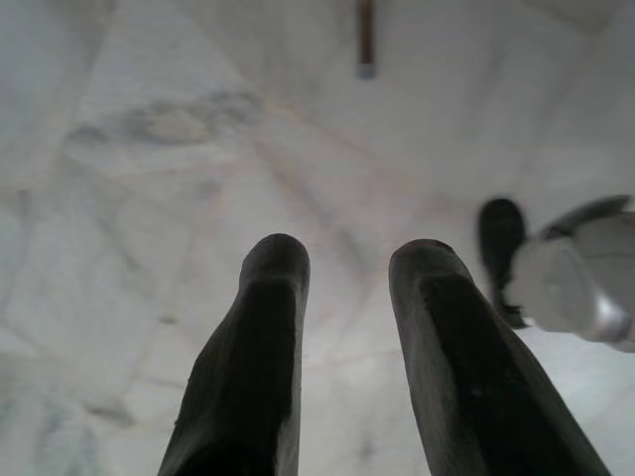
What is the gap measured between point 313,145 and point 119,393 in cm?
58.8

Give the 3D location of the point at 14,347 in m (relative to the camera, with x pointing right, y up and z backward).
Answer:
(-0.616, -0.222, -0.808)

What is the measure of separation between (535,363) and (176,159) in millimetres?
666

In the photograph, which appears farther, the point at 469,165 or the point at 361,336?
the point at 361,336

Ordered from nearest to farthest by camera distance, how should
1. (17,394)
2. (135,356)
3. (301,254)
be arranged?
(301,254) → (135,356) → (17,394)

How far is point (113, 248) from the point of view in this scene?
0.71 metres

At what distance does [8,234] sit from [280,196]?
577 mm

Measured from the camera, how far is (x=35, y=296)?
78.4 cm

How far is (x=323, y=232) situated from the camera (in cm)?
62.3

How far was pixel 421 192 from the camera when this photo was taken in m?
0.59

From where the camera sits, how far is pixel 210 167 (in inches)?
25.35

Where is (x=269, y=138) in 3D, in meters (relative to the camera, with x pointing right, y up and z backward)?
(-0.078, 0.152, -0.621)

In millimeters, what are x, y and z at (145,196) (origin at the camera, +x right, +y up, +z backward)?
(-295, 68, -678)

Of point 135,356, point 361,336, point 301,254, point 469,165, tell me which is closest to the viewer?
point 301,254

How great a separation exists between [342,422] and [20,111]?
0.86m

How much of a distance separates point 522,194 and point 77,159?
2.478 feet

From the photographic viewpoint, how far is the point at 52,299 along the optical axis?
2.538ft

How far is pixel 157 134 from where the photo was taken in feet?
2.17

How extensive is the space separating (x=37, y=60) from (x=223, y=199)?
0.54 metres

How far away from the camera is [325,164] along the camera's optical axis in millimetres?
610

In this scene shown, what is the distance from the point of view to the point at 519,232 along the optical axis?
0.55 metres

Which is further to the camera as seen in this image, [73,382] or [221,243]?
[73,382]

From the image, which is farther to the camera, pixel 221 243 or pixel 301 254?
pixel 221 243
